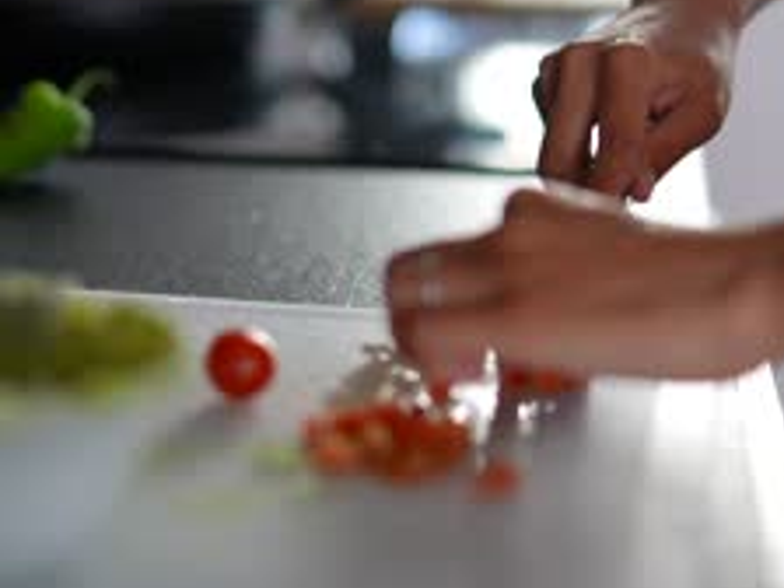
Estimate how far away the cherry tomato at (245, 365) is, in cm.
70.8
